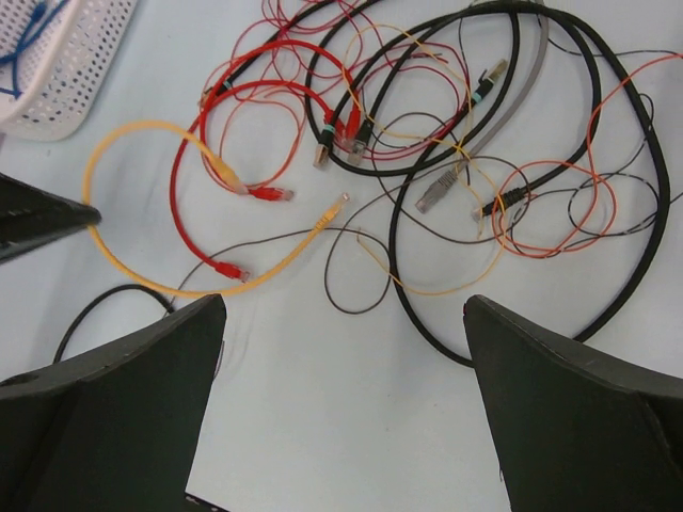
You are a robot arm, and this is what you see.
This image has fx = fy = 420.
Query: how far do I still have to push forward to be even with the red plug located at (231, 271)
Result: 16.5 cm.
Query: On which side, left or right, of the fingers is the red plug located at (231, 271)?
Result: Confirmed: left.
